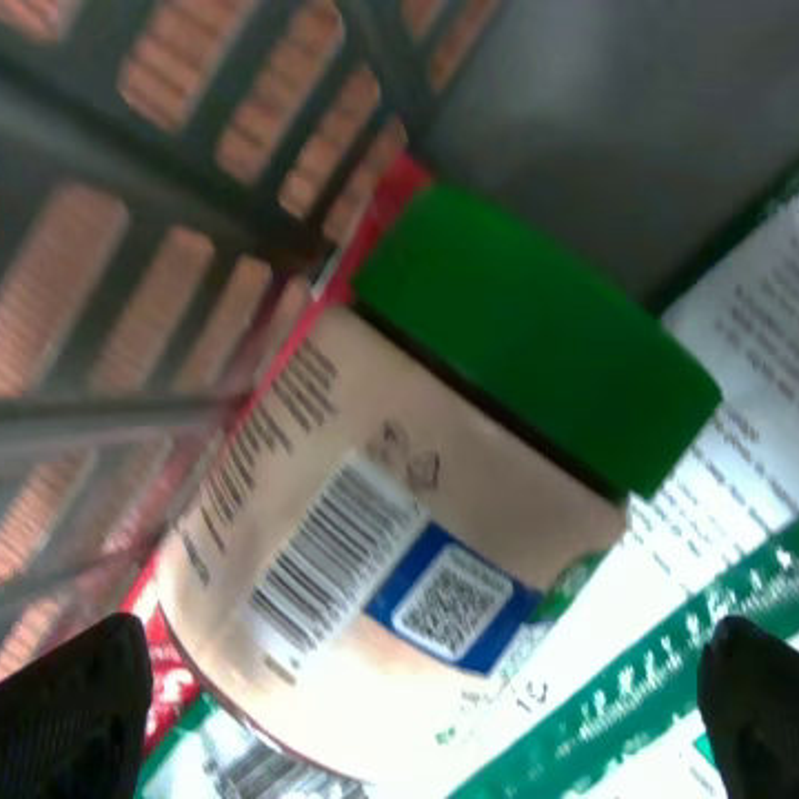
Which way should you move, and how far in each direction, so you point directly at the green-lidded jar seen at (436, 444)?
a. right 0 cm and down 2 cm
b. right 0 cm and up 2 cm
b
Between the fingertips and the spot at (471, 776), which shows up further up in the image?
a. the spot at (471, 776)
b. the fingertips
b
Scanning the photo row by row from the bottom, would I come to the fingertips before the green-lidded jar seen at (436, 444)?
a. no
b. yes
b
